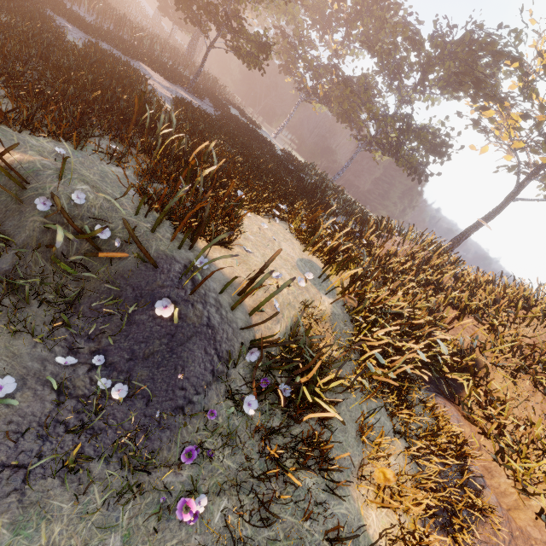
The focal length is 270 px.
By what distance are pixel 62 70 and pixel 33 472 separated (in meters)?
9.25

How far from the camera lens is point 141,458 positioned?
10.7 ft

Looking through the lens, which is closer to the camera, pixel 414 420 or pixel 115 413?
pixel 115 413

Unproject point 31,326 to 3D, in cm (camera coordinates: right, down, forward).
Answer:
(-324, 71, 365)

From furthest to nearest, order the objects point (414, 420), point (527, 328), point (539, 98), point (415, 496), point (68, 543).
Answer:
1. point (539, 98)
2. point (527, 328)
3. point (414, 420)
4. point (415, 496)
5. point (68, 543)

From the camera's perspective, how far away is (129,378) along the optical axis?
351 centimetres

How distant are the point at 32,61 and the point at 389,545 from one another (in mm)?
12711

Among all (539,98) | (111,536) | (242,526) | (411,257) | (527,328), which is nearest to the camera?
(111,536)

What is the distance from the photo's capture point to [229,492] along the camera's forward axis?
3.40m

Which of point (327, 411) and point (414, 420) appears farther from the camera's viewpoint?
point (414, 420)

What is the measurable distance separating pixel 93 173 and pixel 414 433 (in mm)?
8720

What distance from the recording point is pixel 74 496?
2.73 m

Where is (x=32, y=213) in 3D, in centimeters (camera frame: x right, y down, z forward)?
(-348, -86, 396)

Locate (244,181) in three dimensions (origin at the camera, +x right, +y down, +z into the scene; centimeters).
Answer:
(-103, -330, 982)

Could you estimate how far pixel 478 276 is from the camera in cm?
1313

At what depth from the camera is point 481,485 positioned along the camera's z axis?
6.22 metres

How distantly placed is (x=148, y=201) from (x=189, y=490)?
4648 millimetres

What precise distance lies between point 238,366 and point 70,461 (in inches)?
88.1

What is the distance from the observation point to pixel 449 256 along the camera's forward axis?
14531 millimetres

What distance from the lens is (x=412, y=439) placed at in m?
5.81

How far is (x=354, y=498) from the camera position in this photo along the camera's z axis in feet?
13.8

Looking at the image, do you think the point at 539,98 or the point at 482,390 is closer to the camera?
the point at 482,390

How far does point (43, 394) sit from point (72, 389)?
10.7 inches
